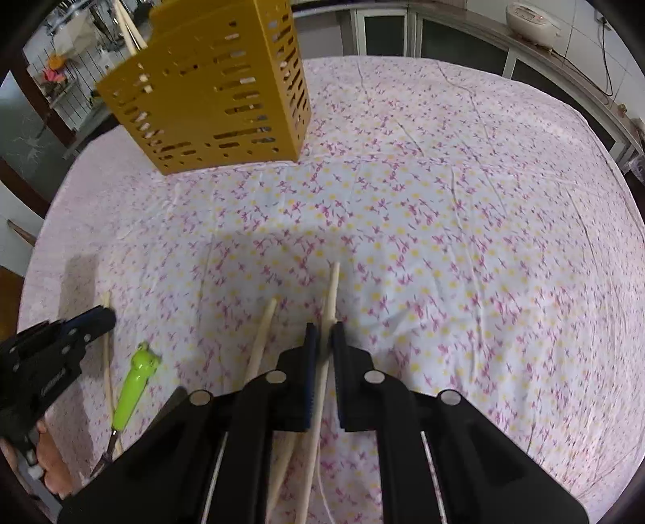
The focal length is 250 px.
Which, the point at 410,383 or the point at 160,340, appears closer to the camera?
the point at 410,383

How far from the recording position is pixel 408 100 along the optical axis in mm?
199

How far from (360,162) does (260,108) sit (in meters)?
0.083

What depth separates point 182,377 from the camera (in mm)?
128

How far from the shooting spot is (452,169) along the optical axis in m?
0.161

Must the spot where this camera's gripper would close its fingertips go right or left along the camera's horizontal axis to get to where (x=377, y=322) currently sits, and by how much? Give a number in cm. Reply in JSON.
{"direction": "right", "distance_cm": 2.8}

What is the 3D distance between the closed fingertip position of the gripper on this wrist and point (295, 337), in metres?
0.017

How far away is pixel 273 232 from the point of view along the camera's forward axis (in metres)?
0.158

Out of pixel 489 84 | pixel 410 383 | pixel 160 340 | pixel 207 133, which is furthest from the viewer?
pixel 489 84

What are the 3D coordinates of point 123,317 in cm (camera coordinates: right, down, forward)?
(-16.1, 4.2, 14.9)

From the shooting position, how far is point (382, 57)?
0.251 m

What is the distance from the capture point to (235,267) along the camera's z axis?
0.152 metres

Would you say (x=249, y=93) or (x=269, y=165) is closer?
(x=249, y=93)

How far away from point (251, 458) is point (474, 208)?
18.0cm

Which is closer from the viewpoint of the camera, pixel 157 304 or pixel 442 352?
pixel 442 352

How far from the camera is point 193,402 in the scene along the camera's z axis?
0.061 meters

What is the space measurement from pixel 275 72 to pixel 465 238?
0.158 m

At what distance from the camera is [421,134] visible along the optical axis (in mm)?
179

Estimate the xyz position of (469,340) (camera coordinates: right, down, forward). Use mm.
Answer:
(81, 42, 116)

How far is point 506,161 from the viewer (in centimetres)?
15.9

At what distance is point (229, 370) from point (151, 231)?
0.139 metres

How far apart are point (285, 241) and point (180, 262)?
81 millimetres

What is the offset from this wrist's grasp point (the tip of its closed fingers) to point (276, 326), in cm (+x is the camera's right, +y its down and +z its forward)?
(-2.7, -0.2, 0.5)

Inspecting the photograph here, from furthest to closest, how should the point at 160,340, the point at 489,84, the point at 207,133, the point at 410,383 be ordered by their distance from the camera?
1. the point at 489,84
2. the point at 207,133
3. the point at 160,340
4. the point at 410,383

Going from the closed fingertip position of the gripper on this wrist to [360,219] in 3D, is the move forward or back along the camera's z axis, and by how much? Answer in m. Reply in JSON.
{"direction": "forward", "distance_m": 0.025}

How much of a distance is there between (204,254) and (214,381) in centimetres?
8.5

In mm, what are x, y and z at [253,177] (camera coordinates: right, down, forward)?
(-54, -67, 180)
